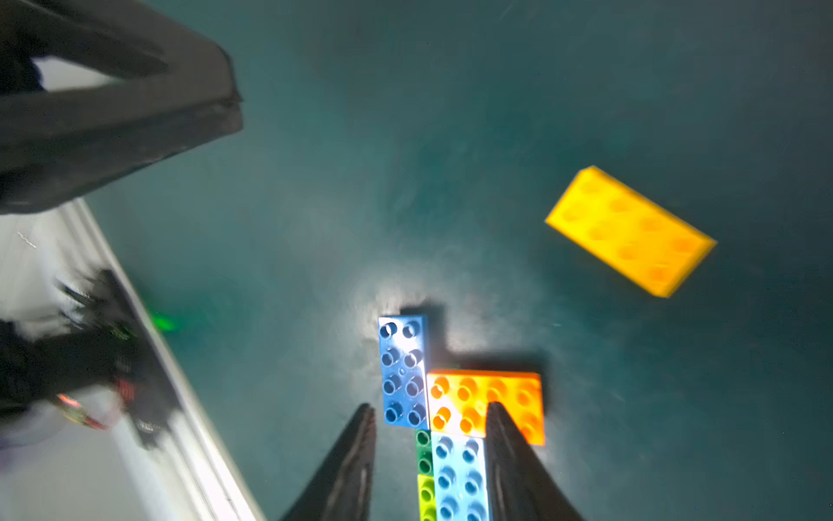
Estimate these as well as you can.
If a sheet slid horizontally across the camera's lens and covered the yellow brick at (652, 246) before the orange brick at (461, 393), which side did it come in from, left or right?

Right.

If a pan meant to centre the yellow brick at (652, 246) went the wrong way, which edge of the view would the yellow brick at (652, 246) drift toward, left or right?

Right.

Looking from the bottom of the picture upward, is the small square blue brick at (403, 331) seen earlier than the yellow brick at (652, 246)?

Yes.

